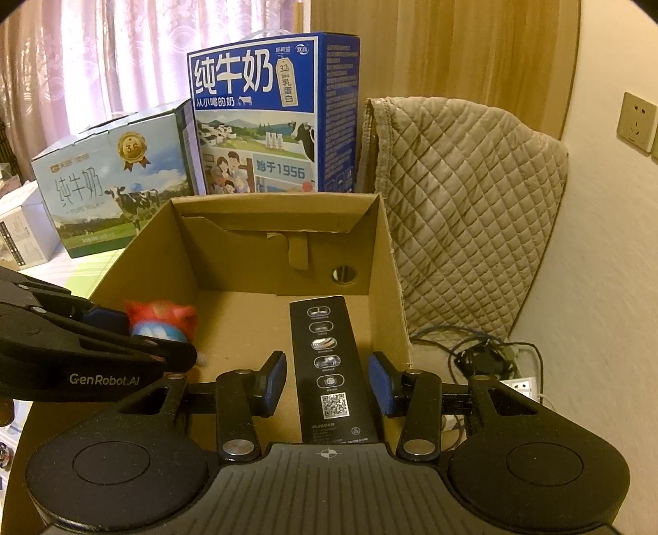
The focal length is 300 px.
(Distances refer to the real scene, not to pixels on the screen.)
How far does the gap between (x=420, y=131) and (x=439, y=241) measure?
0.648ft

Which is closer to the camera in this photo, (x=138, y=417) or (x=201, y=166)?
(x=138, y=417)

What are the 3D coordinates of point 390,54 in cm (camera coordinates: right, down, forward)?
(9.5, -35.0, 36.6)

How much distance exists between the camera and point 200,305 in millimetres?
343

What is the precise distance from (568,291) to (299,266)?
1.782 feet

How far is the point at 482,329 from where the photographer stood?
2.229 ft

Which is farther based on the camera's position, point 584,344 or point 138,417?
point 584,344

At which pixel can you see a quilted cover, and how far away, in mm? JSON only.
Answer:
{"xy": [465, 198], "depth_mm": 473}

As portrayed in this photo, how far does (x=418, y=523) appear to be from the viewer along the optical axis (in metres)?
0.037

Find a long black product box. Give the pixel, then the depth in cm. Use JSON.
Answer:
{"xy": [329, 371], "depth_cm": 19.6}

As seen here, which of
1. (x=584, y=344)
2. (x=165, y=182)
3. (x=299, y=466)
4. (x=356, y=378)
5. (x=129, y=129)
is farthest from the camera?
(x=584, y=344)

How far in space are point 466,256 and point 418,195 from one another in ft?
0.562

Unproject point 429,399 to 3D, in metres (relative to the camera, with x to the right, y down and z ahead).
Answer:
(0.029, 0.032, 0.079)

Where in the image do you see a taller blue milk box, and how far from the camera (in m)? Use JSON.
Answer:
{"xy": [263, 119], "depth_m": 0.331}

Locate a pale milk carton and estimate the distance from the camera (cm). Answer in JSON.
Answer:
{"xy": [111, 189], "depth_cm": 36.1}

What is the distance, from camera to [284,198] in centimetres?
27.2

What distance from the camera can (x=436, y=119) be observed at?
0.400 meters

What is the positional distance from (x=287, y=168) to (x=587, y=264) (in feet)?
1.817

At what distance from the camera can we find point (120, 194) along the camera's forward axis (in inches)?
14.58

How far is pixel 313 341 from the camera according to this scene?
0.214 meters

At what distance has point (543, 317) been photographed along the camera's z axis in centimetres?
56.6
